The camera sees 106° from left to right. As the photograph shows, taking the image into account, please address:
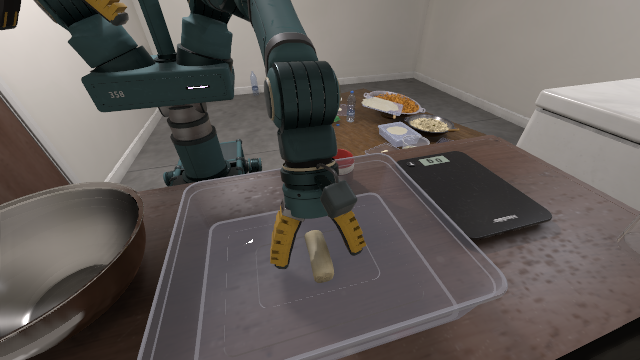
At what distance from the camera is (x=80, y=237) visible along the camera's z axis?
347mm

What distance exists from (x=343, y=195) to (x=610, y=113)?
2.897 ft

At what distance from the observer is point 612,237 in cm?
37.1

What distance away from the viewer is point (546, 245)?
14.20 inches

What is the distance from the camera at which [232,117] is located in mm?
2810

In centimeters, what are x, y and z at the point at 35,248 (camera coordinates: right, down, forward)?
(-37.6, 9.1, 32.3)

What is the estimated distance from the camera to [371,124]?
259.8cm

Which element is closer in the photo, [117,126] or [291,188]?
[291,188]

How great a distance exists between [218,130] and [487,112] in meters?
3.011

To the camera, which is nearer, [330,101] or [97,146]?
[330,101]

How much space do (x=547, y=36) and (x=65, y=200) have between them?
10.700 feet

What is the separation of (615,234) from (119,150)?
2.585 meters

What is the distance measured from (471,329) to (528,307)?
0.082 meters

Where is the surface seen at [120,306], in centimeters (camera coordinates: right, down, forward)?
(-24.4, 15.5, 29.9)

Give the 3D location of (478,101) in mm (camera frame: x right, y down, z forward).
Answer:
(1902, -942, 2928)

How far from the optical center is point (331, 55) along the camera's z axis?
11.506ft

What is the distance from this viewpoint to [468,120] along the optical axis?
8.674ft

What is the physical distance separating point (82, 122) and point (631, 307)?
236.1 cm

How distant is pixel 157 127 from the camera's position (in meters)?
2.622

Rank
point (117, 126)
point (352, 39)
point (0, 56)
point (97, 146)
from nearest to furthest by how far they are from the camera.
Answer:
point (0, 56) → point (97, 146) → point (117, 126) → point (352, 39)

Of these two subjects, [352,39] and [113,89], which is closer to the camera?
[113,89]

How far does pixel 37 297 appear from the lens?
0.305m

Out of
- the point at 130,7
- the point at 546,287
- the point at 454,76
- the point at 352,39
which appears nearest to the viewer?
the point at 546,287
